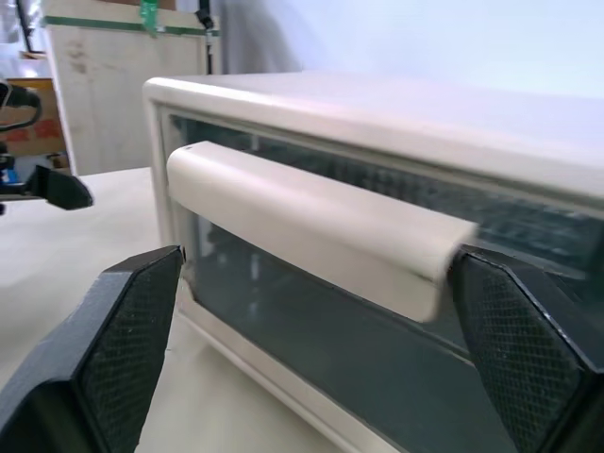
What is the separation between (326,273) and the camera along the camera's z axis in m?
0.123

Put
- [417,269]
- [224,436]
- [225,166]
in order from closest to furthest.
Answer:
[417,269] < [225,166] < [224,436]

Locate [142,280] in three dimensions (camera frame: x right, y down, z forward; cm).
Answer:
(-3.2, 1.1, 7.6)

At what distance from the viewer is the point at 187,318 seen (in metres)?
0.244

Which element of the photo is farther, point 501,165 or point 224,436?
point 224,436

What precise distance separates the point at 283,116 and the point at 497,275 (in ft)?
0.347

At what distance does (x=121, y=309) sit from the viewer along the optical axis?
67mm

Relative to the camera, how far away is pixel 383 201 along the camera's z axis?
0.122 metres

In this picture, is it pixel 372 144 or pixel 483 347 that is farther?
pixel 372 144

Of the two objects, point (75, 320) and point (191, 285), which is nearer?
point (75, 320)

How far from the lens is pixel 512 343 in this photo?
0.231 ft

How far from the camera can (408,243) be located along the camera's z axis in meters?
0.100

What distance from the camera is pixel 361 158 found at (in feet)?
0.455

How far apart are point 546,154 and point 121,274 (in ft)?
0.365

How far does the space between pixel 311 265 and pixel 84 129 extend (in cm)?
106.9

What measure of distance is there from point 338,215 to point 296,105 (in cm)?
5.8

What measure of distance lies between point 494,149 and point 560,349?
65 mm

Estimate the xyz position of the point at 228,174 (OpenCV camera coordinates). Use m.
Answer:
(-0.028, -0.021, 0.152)

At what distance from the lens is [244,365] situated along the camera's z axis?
22.8 centimetres

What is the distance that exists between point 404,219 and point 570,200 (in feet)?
0.148

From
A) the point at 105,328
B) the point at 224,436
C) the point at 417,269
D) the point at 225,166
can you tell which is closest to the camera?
the point at 105,328

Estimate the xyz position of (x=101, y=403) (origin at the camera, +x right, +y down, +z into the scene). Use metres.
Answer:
(-0.032, 0.029, 0.060)

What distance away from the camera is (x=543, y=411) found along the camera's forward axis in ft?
0.204
